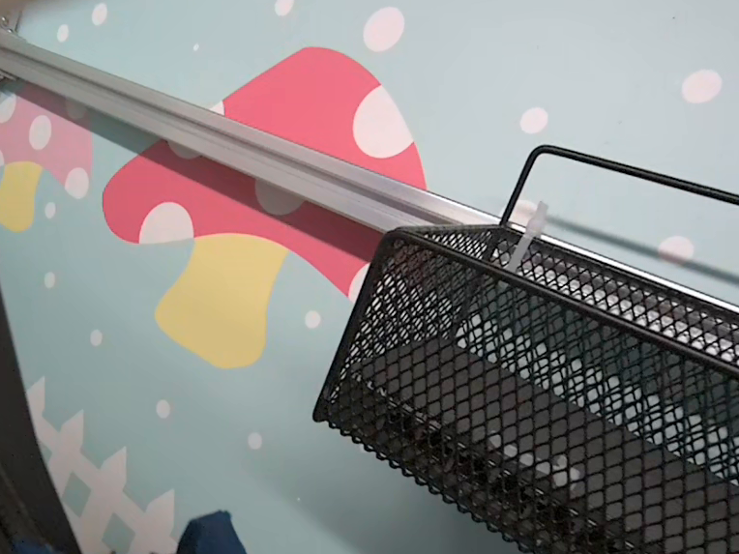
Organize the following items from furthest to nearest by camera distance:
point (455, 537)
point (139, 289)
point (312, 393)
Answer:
1. point (139, 289)
2. point (312, 393)
3. point (455, 537)

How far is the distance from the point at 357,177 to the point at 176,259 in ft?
0.576

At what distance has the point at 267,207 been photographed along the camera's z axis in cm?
51.0

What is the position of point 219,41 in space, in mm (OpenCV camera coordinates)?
(-123, -178, 537)

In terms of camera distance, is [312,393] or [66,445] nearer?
[312,393]

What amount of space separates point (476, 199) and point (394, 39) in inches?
4.72

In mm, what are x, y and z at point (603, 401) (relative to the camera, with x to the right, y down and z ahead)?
(73, 41, 256)

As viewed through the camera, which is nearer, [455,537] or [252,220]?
[455,537]

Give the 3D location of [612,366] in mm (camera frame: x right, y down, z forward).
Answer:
(75, 30, 254)

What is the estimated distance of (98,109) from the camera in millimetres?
536

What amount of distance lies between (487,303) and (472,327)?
1.2 centimetres

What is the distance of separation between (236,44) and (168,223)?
0.141 m

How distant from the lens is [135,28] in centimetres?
56.6

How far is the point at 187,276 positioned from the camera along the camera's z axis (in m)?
0.529

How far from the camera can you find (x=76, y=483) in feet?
1.790

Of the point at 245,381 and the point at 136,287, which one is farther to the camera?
the point at 136,287

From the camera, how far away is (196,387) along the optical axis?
0.515 meters

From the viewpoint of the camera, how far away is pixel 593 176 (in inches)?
17.57

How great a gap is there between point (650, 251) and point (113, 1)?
0.461m

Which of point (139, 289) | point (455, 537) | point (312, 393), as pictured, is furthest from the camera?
point (139, 289)

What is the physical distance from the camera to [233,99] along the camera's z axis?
528 millimetres

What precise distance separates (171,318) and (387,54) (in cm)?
24.3

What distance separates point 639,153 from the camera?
0.440 m
